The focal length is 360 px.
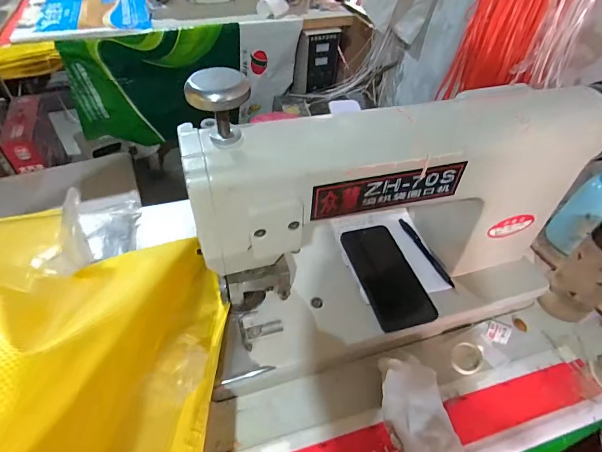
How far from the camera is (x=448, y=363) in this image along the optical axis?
48.8 centimetres

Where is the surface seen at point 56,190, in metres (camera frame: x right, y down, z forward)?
(-1.142, -0.163, 1.636)

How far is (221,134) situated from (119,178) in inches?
64.00

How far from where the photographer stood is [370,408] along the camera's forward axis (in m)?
0.437

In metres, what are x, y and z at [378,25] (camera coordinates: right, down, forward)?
(0.315, -0.819, 1.484)

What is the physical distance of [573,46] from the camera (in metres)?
0.833

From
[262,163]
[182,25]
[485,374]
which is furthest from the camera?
[182,25]

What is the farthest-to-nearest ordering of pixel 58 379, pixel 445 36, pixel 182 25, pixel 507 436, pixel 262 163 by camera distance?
pixel 182 25
pixel 445 36
pixel 507 436
pixel 262 163
pixel 58 379

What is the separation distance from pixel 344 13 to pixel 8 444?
1.824 metres

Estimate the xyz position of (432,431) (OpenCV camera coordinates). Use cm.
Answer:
(14.4, 22.7, 40.3)

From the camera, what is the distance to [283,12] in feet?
5.060

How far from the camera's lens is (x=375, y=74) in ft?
5.376

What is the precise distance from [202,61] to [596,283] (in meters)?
1.511

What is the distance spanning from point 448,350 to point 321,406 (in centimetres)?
19.3

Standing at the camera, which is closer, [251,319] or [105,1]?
[251,319]

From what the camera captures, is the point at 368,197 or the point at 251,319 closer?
the point at 368,197

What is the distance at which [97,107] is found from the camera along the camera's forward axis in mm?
1572

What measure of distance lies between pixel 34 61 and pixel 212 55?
4.271 ft

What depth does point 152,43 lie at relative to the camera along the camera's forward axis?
138.9cm

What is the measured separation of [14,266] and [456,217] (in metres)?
0.680

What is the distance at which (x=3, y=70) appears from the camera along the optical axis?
190.1cm

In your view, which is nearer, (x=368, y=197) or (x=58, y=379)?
(x=58, y=379)

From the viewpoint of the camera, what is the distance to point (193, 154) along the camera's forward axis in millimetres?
308
